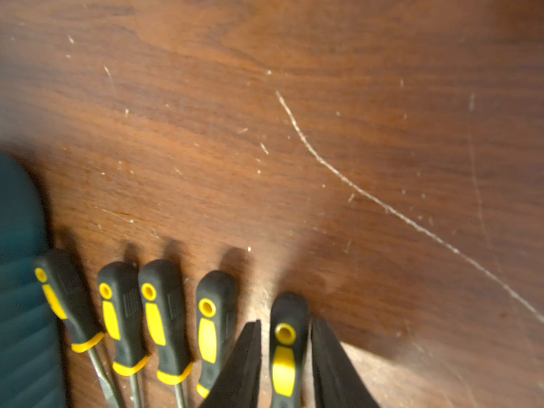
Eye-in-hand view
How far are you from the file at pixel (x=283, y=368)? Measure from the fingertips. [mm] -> I estimate 11mm.
